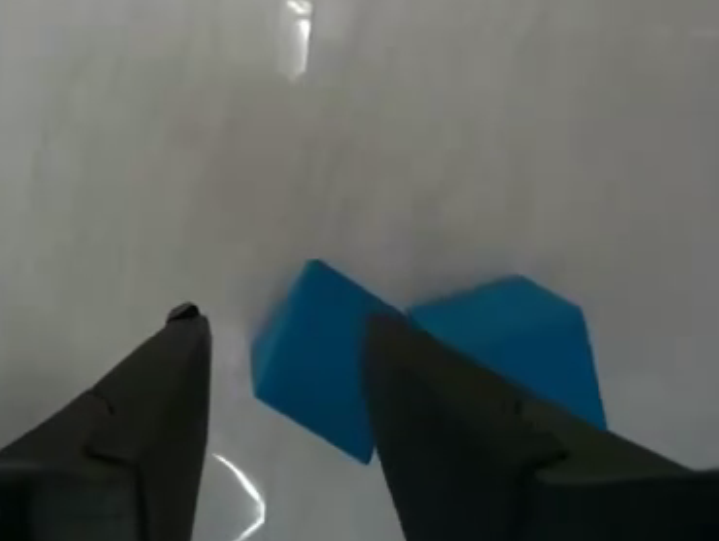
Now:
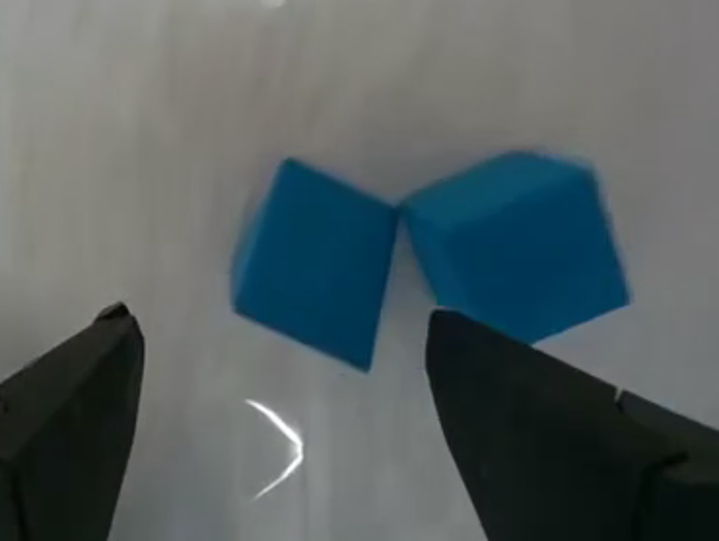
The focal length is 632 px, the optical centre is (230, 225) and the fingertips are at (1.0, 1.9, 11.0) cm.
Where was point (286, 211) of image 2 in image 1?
[310, 306]
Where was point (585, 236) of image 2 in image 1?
[571, 365]
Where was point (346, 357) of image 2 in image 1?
[346, 448]
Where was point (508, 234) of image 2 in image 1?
[501, 355]
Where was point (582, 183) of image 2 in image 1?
[571, 317]
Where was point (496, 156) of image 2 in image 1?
[496, 280]
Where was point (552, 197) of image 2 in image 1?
[543, 326]
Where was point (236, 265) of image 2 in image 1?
[258, 353]
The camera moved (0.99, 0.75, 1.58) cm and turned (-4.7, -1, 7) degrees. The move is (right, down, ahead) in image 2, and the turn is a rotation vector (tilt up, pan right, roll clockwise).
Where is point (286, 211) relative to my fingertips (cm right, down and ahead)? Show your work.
In image 1: (310, 306)
Lens distortion: small
Corrected for the turn = (310, 306) rotated by (4.7, 1, -7) degrees = (327, 243)
Disparity in x = 327 - 286 = 41 px
Pixels from centre = 327 - 230 = 97 px
Depth = (focal length × move right - pixels from centre × move ahead) / disparity = (632 × 0.99 - 97 × 1.58) / 41 = (625.68 - 153.26) / 41 = 472.42 / 41 = 11.5 cm
Right of the camera = (x - centre x) × depth / focal length = (286 - 230) × 11.5 / 632 = 1.0 cm
Down from the camera = (y - centre y) × depth / focal length = (211 - 225) × 11.5 / 632 = -0.3 cm
From the fingertips = (right, down, depth) - fingertips = (1.0, -0.3, 11.5) - (1.0, 1.9, 11.0) = (0.0, -2.2, 0.5) cm
Between the fingers? no
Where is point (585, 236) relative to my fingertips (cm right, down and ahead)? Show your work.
In image 1: (571, 365)
Lens distortion: small
Corrected for the turn = (571, 365) rotated by (4.7, 1, -7) degrees = (593, 270)
Disparity in y = 270 - 236 = 34 px
Pixels from centre = 270 - 225 = 45 px
Depth = (focal length × move down - pixels from centre × move ahead) / disparity = (632 × 0.75 - 45 × 1.58) / 34 = (474 - 71.1) / 34 = 402.9 / 34 = 11.8 cm
Right of the camera = (x - centre x) × depth / focal length = (585 - 230) × 11.8 / 632 = 6.6 cm
Down from the camera = (y - centre y) × depth / focal length = (236 - 225) × 11.8 / 632 = 0.2 cm
From the fingertips = (right, down, depth) - fingertips = (6.6, 0.2, 11.8) - (1.0, 1.9, 11.0) = (5.6, -1.7, 0.8) cm
Between the fingers? no
